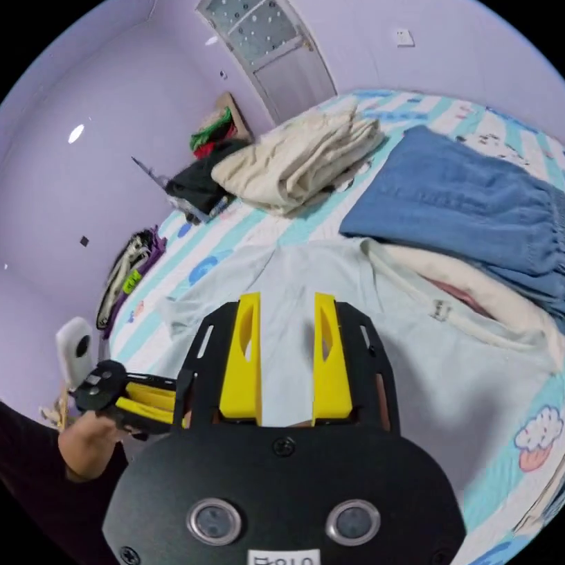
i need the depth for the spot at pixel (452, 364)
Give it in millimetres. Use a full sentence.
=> Seen from the camera, the spot at pixel (452, 364) lies at a depth of 137 mm.
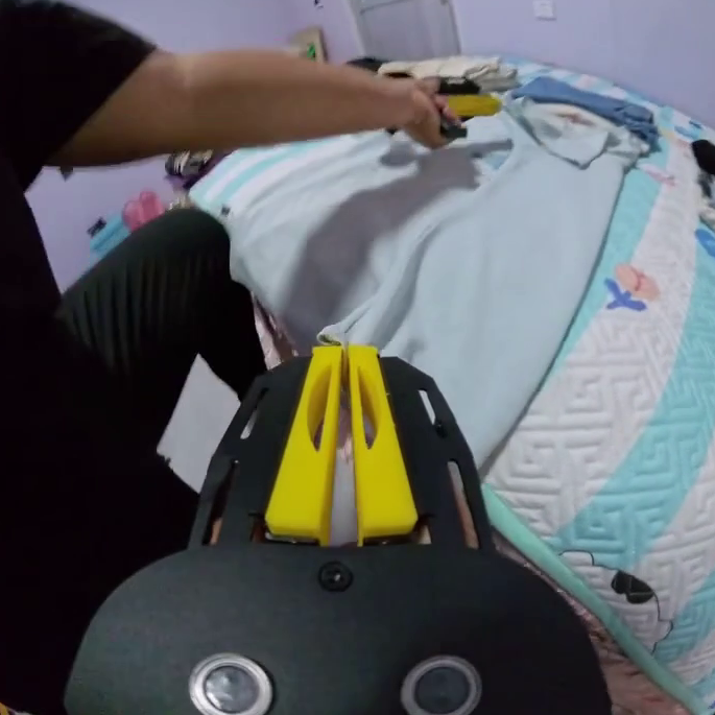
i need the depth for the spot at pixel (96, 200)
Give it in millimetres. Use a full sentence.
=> Seen from the camera, the spot at pixel (96, 200) lies at a depth of 1621 mm.
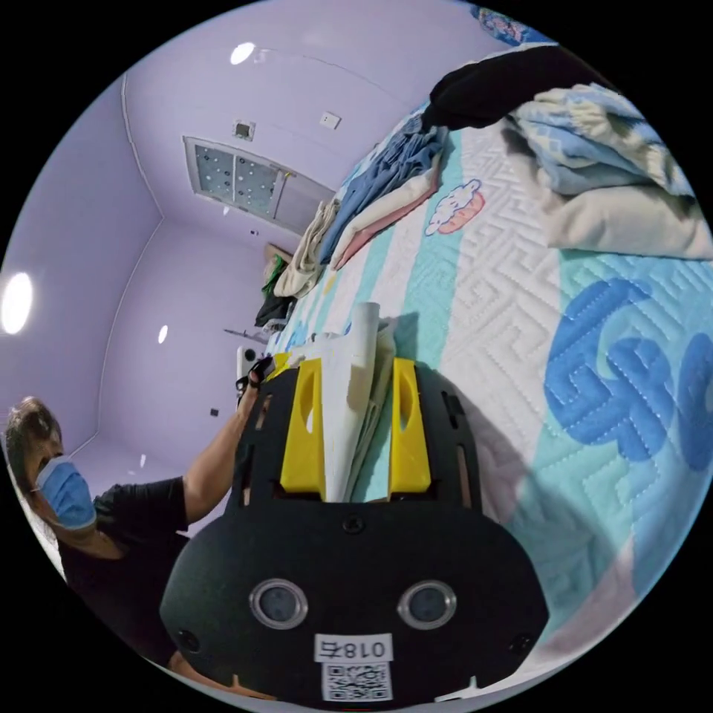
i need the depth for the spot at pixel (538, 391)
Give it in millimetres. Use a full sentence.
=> Seen from the camera, the spot at pixel (538, 391) lies at a depth of 80 mm.
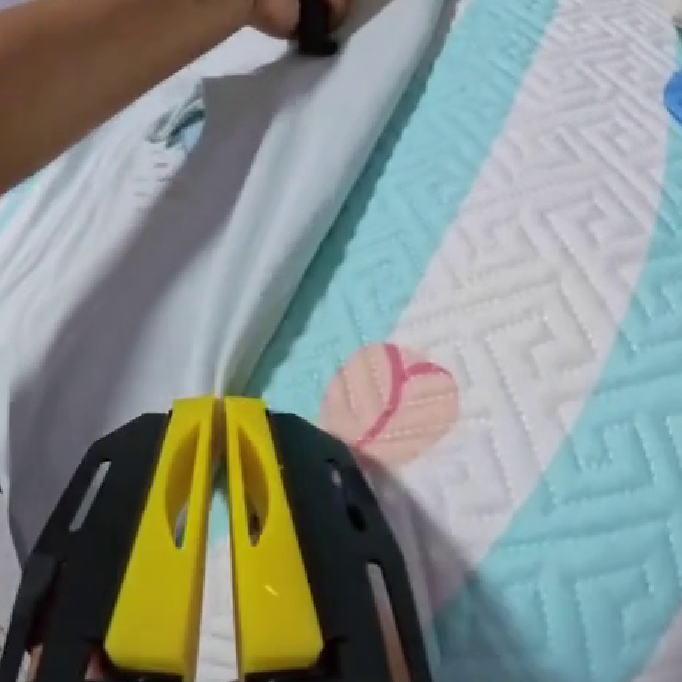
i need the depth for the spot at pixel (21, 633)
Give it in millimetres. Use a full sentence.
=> Seen from the camera, the spot at pixel (21, 633) lies at a depth of 43 mm.
